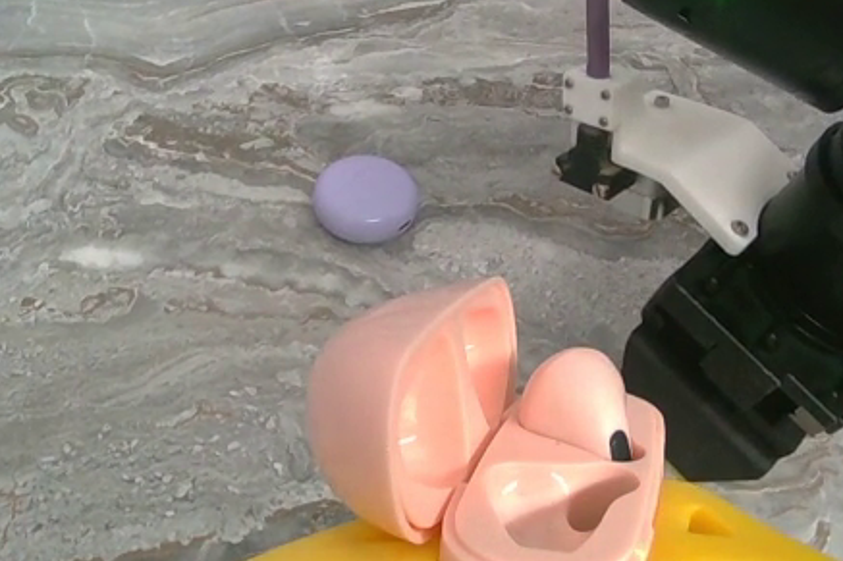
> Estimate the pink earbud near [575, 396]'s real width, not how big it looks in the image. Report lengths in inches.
0.5 in.
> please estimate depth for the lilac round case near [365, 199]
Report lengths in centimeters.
35.4 cm.
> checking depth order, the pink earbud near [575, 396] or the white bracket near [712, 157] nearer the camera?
The pink earbud.
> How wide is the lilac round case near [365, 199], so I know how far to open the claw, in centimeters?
4.8 cm.
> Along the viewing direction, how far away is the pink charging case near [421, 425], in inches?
3.0 in.
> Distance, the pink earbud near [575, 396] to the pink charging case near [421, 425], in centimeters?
2.1 cm.
